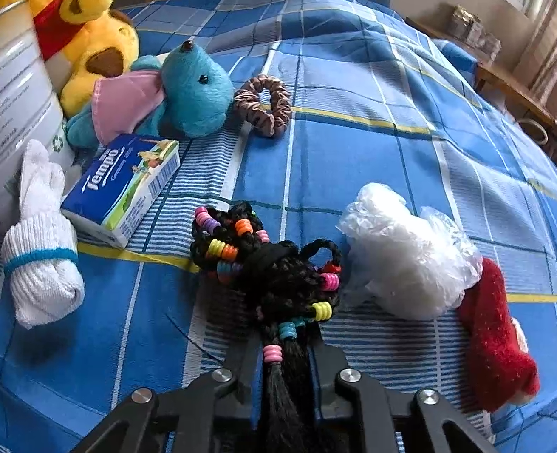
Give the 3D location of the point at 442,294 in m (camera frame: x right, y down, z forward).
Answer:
(0.080, 0.031, 0.105)

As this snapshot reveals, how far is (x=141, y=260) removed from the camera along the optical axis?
134 mm

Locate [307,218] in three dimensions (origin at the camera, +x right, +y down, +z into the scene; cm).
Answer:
(1.7, -0.5, 15.8)

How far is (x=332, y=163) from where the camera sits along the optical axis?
0.610ft

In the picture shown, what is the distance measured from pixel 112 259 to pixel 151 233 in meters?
0.030

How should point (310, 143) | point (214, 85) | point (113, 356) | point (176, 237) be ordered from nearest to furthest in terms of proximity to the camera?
1. point (113, 356)
2. point (176, 237)
3. point (214, 85)
4. point (310, 143)

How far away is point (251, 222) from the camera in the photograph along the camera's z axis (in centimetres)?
12.6

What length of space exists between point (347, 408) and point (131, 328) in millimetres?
110

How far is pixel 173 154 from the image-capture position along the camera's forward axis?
0.517 feet

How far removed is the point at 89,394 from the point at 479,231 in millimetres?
289

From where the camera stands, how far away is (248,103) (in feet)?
0.607

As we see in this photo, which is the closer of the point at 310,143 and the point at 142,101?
the point at 142,101

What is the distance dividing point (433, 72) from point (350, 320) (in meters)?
0.385

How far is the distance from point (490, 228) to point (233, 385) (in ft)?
0.741

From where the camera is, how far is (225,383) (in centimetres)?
7.1

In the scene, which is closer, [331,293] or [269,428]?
[269,428]

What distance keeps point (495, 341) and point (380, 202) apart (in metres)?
0.102

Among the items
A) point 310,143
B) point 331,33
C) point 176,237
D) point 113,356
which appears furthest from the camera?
point 331,33

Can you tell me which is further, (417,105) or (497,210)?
(417,105)

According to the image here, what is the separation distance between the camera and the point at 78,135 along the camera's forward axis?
15.9 cm

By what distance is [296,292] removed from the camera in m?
0.106

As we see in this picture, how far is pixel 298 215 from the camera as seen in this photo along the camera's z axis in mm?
159

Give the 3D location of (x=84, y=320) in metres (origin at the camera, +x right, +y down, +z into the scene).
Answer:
(-0.110, 0.049, 0.111)
